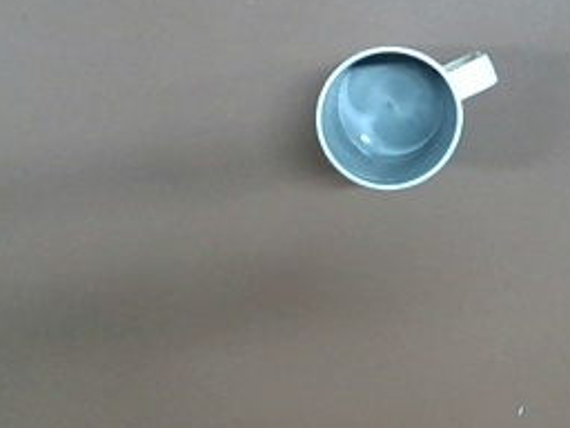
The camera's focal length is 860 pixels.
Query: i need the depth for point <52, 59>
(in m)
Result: 0.602 m.
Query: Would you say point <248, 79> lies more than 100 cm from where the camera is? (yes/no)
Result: No.
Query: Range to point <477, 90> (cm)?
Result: 56.1 cm.
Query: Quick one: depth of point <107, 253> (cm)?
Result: 62.8 cm.
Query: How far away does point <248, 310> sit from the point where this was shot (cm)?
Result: 62.3 cm.
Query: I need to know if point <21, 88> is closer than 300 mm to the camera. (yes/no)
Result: No.
